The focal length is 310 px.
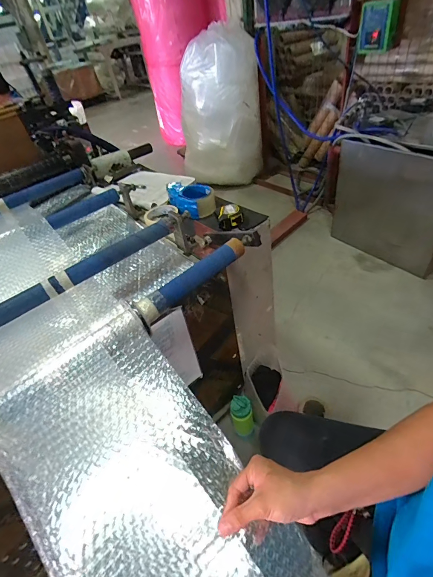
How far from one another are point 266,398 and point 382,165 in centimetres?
117.9

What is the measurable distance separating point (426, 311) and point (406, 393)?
45.1cm

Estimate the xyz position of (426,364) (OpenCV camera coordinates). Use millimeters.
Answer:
(838, 305, 1250)

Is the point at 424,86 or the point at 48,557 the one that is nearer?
the point at 48,557

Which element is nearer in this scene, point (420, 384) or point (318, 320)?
point (420, 384)

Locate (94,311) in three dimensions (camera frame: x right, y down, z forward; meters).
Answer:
(-0.240, 0.045, 0.618)

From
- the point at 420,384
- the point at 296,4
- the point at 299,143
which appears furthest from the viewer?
the point at 299,143

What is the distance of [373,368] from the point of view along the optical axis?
4.175 feet

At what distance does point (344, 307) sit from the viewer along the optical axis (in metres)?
1.511

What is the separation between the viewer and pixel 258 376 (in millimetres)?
1073

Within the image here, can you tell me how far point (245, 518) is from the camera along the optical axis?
336 mm

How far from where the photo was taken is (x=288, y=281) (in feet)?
5.235

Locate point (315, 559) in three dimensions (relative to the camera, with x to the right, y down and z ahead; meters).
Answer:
(0.112, 0.307, 0.355)

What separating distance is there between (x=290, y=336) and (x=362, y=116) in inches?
47.16

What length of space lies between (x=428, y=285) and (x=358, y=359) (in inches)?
21.59

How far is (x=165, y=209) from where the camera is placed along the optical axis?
2.904 feet

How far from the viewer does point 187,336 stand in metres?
0.762

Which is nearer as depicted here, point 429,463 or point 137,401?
point 429,463

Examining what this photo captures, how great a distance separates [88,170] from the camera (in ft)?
3.353

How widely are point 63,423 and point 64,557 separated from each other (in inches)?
5.31

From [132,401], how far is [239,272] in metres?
0.480

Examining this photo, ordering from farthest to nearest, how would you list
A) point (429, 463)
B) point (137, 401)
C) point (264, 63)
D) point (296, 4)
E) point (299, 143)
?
point (299, 143) > point (264, 63) > point (296, 4) > point (137, 401) > point (429, 463)

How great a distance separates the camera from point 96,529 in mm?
345
